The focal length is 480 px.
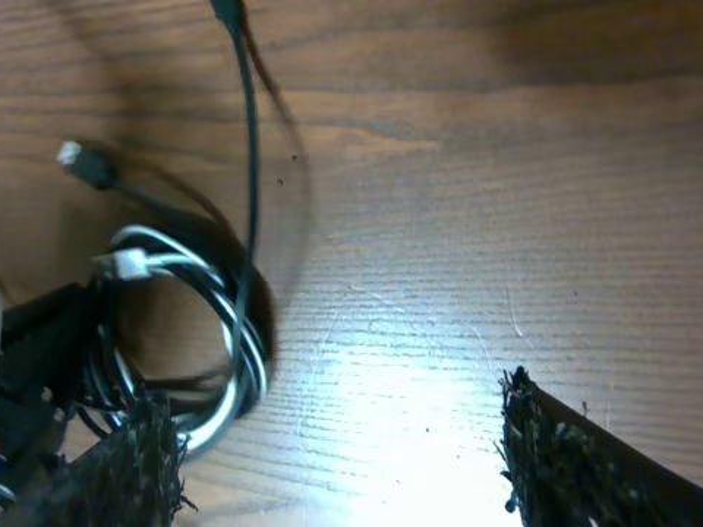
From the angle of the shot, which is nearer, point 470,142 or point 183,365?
point 470,142

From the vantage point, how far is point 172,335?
0.26m

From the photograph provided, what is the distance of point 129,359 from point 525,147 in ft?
0.77

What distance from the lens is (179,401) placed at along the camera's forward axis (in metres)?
0.26

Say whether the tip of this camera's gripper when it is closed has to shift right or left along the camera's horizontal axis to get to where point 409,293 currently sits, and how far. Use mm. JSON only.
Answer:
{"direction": "right", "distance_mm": 31}

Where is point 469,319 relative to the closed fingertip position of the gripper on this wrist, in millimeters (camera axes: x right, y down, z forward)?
(56, -10, 117)

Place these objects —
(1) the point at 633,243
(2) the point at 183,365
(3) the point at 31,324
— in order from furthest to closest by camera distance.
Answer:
(2) the point at 183,365 > (3) the point at 31,324 > (1) the point at 633,243

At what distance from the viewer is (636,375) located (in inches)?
7.78

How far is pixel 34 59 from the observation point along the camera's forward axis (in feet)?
0.82

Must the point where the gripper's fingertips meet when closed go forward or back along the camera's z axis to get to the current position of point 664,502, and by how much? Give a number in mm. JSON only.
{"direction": "back", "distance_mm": 39}

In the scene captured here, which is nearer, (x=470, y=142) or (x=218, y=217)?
(x=470, y=142)

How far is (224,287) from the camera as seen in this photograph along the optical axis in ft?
0.78

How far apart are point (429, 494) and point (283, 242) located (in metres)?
0.14

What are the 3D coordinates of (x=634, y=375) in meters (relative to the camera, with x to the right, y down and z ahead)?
(0.115, 0.046, 0.198)

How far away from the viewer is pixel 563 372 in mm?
205

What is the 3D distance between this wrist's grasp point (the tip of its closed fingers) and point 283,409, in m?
0.16

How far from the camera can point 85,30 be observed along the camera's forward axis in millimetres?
239

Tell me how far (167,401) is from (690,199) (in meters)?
0.26

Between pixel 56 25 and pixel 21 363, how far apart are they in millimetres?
178

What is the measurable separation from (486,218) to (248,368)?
5.40 inches

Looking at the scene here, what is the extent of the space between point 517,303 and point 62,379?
21.4 centimetres

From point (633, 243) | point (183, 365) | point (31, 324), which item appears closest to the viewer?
point (633, 243)

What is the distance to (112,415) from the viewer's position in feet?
0.87

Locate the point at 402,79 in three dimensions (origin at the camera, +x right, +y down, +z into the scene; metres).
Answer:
(0.021, -0.078, 0.202)

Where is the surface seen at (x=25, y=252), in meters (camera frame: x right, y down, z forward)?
(-0.198, -0.007, 0.277)

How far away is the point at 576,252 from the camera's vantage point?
0.20 m

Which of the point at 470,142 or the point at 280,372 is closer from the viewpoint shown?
the point at 470,142
